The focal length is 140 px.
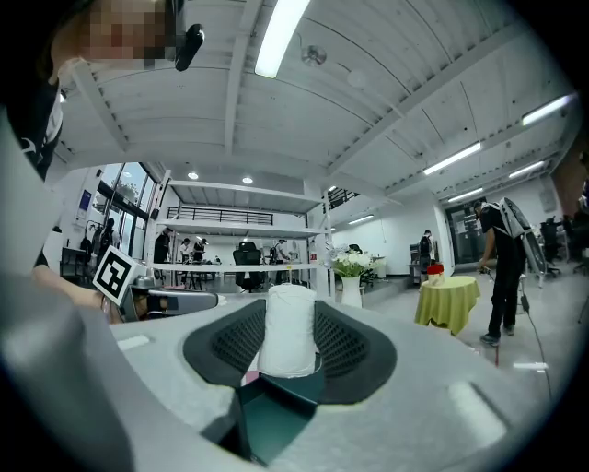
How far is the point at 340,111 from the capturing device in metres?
1.448

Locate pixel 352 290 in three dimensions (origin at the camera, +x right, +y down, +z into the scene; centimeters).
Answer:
(24.3, 23.6, 51.8)

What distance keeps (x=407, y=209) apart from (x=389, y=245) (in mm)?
1295

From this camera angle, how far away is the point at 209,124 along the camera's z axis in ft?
5.023

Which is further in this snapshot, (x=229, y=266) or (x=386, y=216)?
(x=386, y=216)

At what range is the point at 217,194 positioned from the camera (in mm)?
1536

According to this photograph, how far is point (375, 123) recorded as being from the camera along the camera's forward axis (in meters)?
1.563

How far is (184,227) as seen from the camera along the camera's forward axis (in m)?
1.247

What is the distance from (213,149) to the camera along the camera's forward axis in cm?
195.5

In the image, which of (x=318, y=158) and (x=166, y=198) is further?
(x=166, y=198)

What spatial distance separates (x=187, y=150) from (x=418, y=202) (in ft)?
18.727

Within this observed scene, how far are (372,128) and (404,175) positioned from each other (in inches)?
76.03

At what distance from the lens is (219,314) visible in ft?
0.213

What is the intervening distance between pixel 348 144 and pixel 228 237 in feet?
8.005

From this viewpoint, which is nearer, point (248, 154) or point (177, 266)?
point (177, 266)

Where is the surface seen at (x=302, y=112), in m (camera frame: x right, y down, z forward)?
(0.133, -1.594, 1.515)

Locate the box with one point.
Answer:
(268, 419)

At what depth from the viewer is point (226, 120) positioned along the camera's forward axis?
1.342 metres
